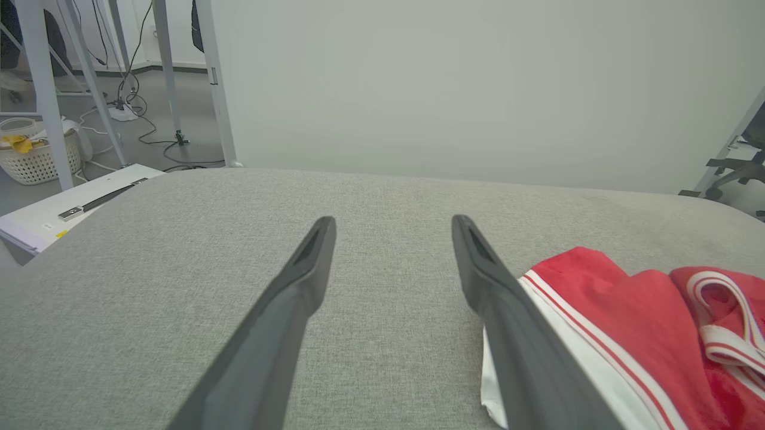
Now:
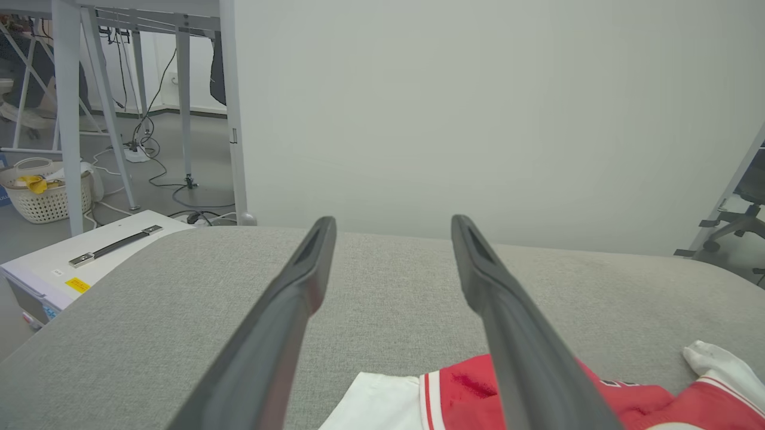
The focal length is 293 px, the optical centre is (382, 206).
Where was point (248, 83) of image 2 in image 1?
[223, 14]
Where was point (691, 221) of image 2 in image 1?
[699, 160]
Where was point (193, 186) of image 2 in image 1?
[184, 143]
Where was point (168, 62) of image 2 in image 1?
[145, 13]
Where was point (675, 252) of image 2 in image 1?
[680, 192]
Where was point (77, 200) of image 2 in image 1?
[63, 158]
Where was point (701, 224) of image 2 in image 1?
[709, 164]
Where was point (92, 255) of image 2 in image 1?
[81, 209]
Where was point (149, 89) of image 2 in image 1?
[130, 45]
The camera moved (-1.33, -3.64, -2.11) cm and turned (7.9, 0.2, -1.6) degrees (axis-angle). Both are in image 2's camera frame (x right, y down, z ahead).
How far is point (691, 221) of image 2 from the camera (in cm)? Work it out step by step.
In image 1: (699, 160)
Lens distortion: too large to triangulate
Estimated depth ≈ 71.9 cm
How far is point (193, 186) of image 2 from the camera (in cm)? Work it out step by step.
In image 1: (184, 143)
Lens distortion: small
Corrected for the turn = (184, 143) rotated by (-7.9, -0.2, 1.6) degrees = (188, 179)
Shift in y = 179 − 186 = -7 px, too small to triangulate
Estimated depth ≈ 125.7 cm
